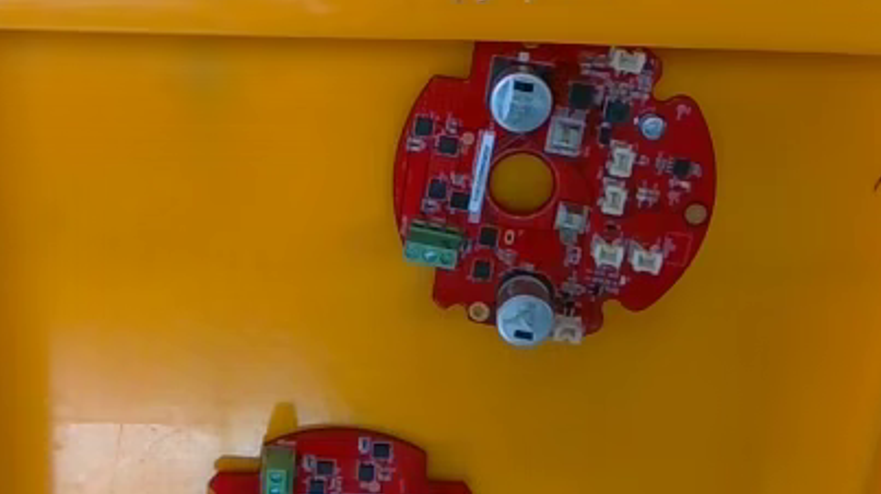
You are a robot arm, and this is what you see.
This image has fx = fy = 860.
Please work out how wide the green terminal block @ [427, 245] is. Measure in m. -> 0.014 m.
